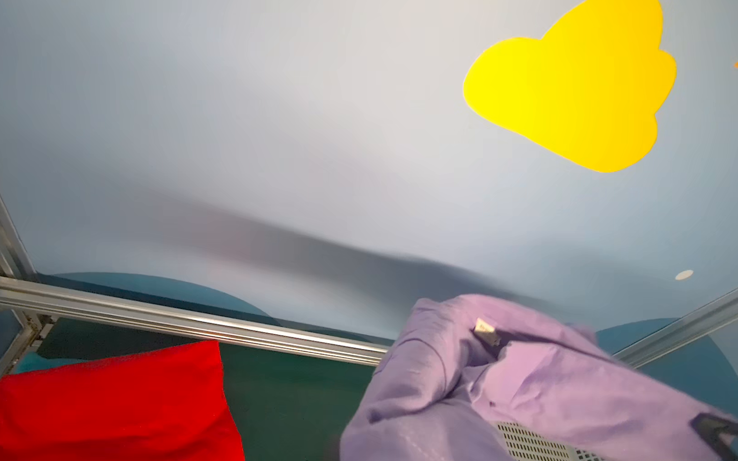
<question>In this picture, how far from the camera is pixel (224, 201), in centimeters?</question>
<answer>About 37.4 centimeters</answer>
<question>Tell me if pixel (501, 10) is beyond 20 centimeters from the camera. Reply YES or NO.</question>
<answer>YES</answer>
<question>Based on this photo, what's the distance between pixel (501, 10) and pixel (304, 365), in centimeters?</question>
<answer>About 55.3 centimeters</answer>
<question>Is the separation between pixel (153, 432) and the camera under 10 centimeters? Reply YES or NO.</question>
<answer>NO</answer>
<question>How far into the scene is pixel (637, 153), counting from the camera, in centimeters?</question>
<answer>About 38.6 centimeters</answer>
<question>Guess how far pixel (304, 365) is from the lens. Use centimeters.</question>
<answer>About 56.2 centimeters</answer>
